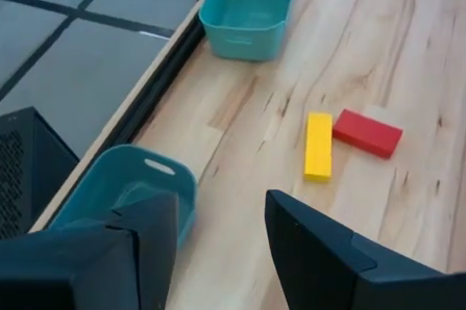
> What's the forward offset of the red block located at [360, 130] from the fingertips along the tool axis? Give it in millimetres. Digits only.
233
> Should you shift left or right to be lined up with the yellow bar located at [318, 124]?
right
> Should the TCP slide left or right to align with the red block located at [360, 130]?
right
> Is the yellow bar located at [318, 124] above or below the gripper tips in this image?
above
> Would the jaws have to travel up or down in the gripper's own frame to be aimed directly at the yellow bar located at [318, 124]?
down
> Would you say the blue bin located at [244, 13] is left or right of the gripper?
right
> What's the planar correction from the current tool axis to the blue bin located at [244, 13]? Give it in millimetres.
right by 68; up by 73
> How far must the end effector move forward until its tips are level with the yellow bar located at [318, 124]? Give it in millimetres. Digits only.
245
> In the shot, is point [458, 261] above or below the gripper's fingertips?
below
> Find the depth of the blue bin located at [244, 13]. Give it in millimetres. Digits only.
485
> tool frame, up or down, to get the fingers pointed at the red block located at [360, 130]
down
